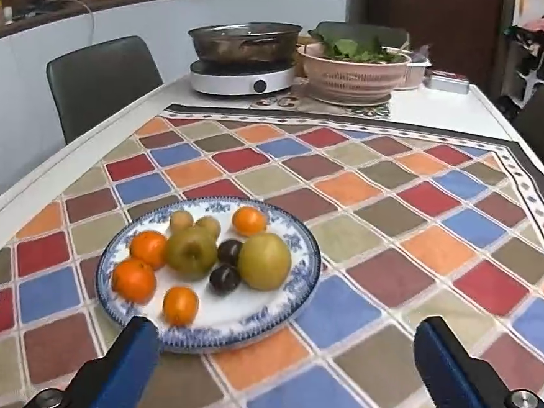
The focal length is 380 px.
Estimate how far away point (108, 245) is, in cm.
36.8
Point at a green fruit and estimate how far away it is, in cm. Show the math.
Pixel: (265, 256)
Edge pixels: (264, 232), (264, 290)
Size in pixels = 290 - 232 = 58 px
Real size ~ 5.0 cm
Distance from the camera = focal length * real size / size in pixels = 380 * 5.0 / 58 = 32.8 cm
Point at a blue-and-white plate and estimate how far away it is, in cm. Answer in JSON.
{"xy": [248, 314], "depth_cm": 31.1}
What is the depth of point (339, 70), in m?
0.694
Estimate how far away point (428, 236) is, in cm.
41.0
